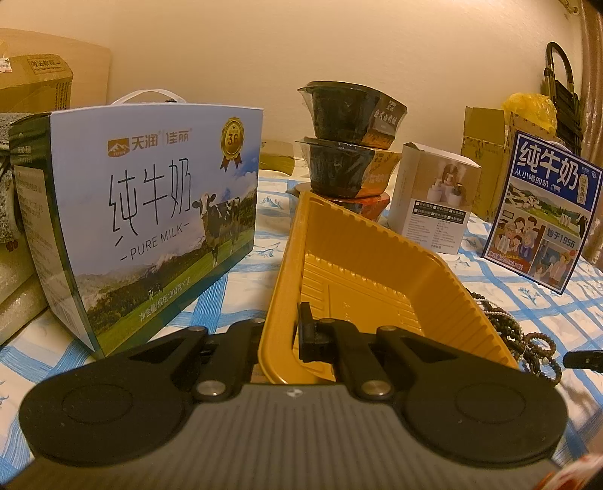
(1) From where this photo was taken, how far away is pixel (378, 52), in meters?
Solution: roughly 1.004 meters
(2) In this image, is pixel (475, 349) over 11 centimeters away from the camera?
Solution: yes
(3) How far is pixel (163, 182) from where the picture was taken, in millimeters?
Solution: roughly 204 millimeters
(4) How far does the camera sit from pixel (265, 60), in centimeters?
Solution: roughly 101.3 centimeters
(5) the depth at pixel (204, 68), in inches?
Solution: roughly 39.6 inches
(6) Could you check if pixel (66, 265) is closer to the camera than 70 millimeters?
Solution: no
